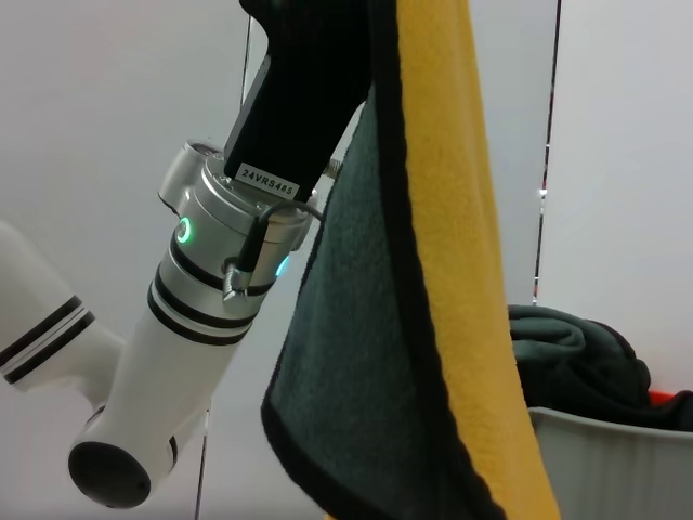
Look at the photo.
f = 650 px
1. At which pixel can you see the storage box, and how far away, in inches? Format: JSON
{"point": [606, 454], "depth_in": 14.5}
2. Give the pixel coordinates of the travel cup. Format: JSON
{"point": null}
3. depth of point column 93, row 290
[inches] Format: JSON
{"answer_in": 28.6}
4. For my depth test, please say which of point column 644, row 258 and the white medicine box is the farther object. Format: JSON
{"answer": null}
